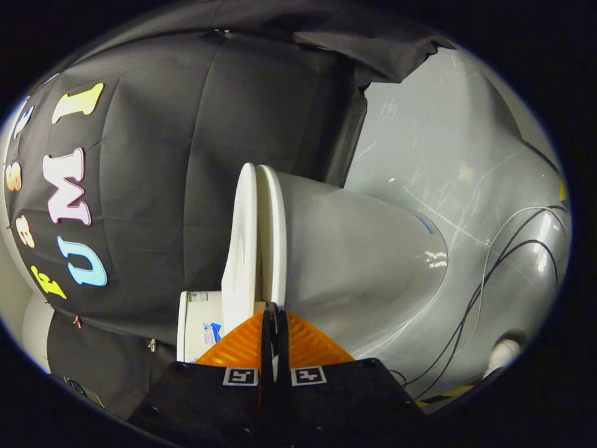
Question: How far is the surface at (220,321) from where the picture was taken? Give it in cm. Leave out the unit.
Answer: 46.0

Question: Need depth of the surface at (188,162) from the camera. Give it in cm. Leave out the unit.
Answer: 58.6

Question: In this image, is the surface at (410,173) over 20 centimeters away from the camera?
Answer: yes

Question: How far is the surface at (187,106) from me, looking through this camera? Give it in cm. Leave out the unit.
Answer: 48.5

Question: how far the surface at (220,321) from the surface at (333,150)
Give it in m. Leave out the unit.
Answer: 0.768

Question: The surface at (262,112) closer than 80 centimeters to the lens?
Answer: yes

